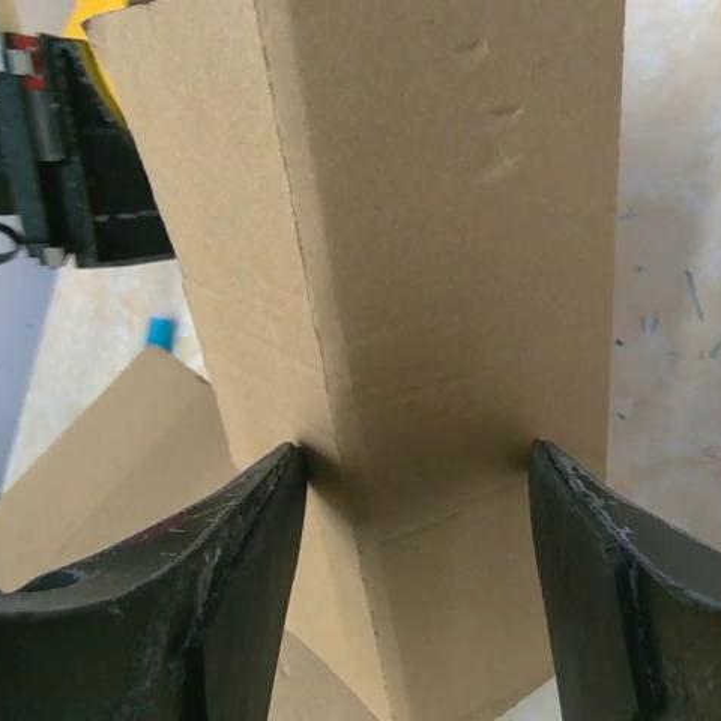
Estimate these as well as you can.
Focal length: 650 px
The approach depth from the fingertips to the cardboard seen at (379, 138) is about 1.8 centimeters.
